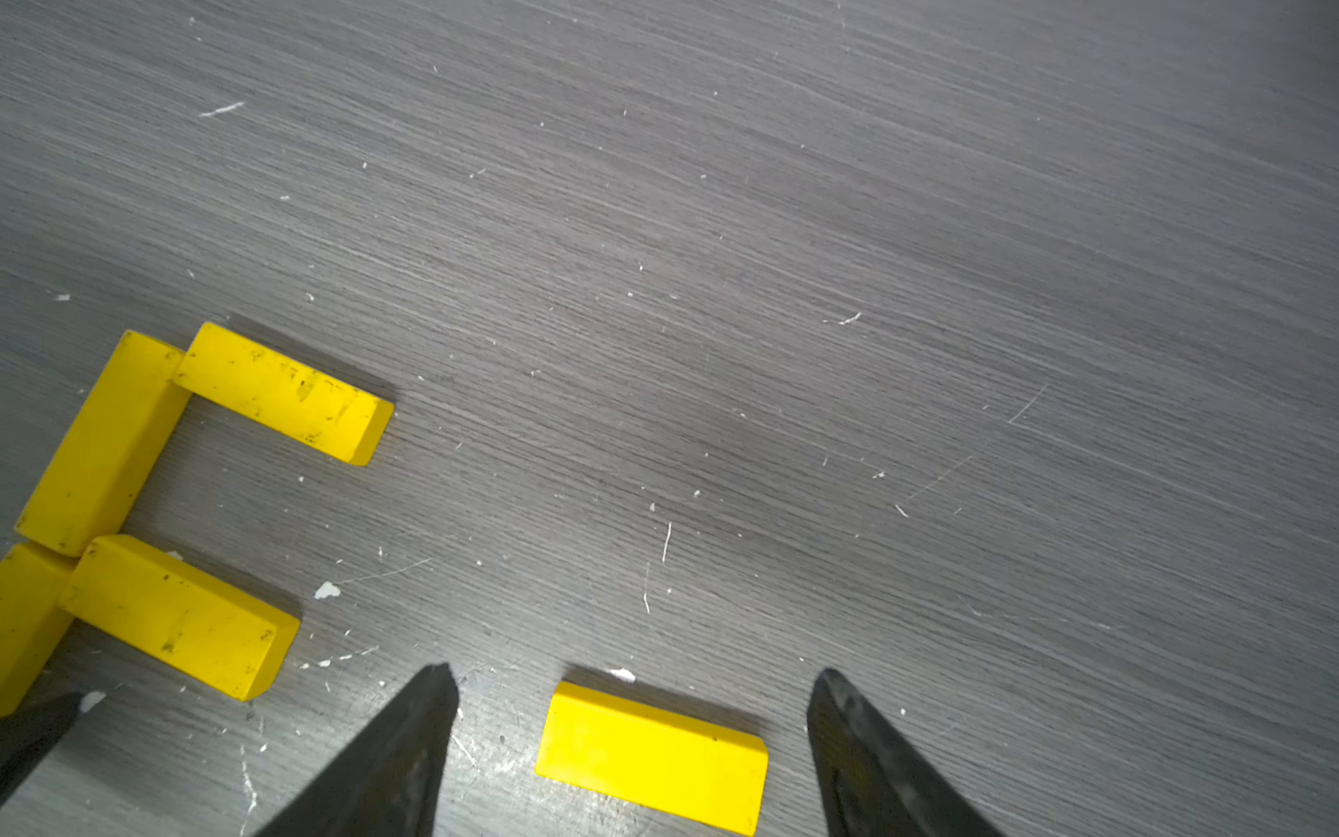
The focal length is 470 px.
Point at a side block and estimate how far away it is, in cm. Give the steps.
Position in the image: (230, 370)
Endpoints: (187, 351), (380, 438)
Span in the image = sqrt((380 - 187)^2 + (438 - 351)^2) = 212 px
Actual span: about 9.6 cm
Depth = focal length * actual span / span in the image = 470 * 9.6 / 212 = 21.3 cm
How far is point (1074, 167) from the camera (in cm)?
24.4
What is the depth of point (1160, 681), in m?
0.200
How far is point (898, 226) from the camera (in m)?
0.238
